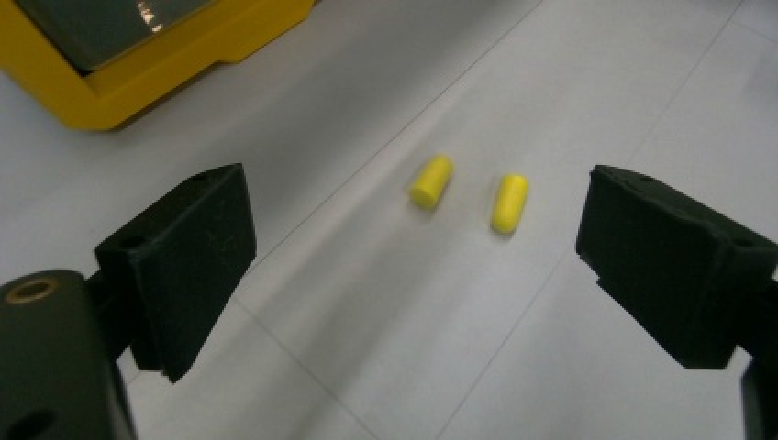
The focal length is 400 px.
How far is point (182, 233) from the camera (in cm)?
7.2
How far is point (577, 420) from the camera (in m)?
0.138
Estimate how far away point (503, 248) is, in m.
0.165
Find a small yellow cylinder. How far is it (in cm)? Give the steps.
Pixel: (424, 191)
Edges: (418, 205), (443, 155)
Size in the image = √((443 - 418)² + (205 - 155)²) = 56 px
Physical size ≈ 2.5 cm
Distance from the camera = focal length × physical size / size in the image = 400 × 2.5 / 56 = 17.9 cm
